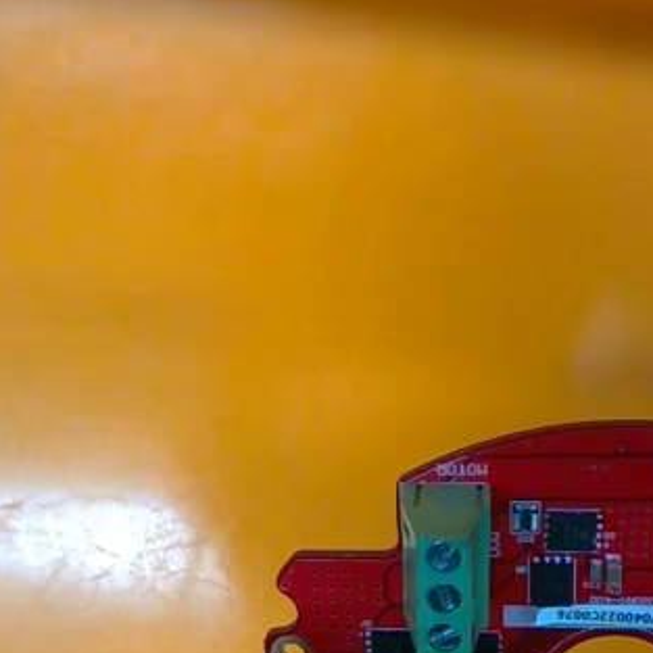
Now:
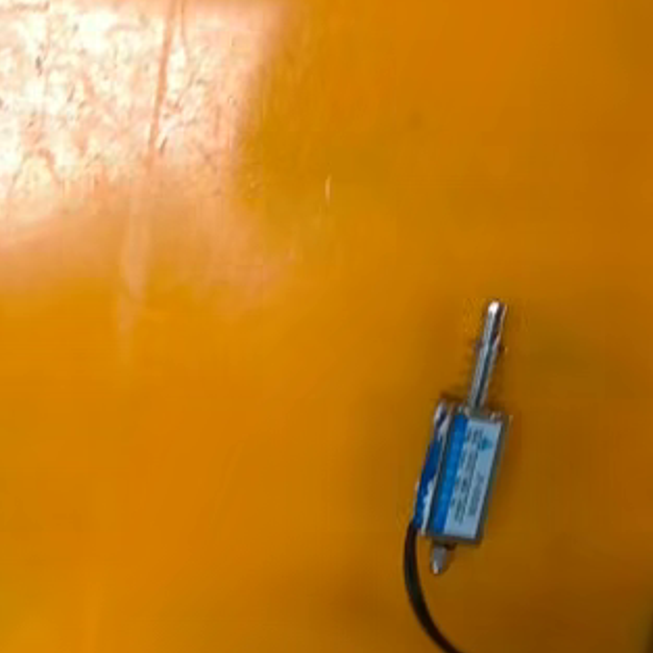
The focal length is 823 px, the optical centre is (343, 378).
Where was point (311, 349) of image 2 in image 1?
out of view
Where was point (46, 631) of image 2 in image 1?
out of view
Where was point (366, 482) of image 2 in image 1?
out of view
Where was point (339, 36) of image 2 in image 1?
out of view
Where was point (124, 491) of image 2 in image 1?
out of view
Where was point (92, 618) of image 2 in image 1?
out of view
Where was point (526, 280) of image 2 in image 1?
out of view
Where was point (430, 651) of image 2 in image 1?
out of view
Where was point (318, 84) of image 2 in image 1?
out of view
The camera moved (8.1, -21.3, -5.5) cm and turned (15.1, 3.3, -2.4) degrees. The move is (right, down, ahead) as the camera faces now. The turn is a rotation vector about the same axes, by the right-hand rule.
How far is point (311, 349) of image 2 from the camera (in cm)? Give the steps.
In image 1: out of view, so can't triangulate
Estimated depth ≈ 18.7 cm
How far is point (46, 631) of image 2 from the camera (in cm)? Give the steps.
In image 1: out of view, so can't triangulate
Estimated depth ≈ 19.8 cm
